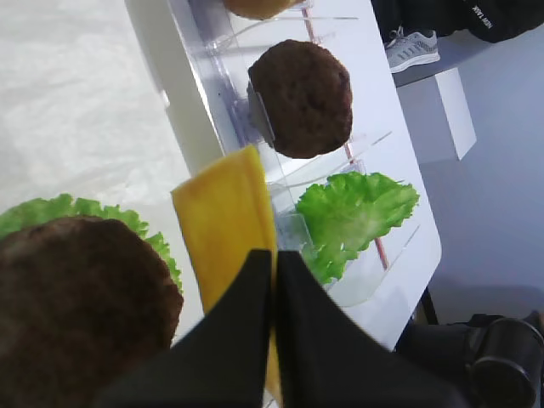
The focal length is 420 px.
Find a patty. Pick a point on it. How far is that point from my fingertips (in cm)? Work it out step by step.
Where the fingertips would meet: at (276, 280), depth ≈ 12.1 cm
Patty: at (303, 85), depth ≈ 30.2 cm
Forward = object depth − fingertip depth = 30.2 − 12.1 = 18.1 cm
Right of the fingertips ≈ 2.1 cm
Down from the fingertips ≈ -10.0 cm
Distance = √(forward² + right² + down²) = √(18.1² + 2.1² + (-10.0)²) = 20.8 cm
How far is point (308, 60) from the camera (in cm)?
29.2
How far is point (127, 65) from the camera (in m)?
0.258
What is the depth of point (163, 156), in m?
0.267
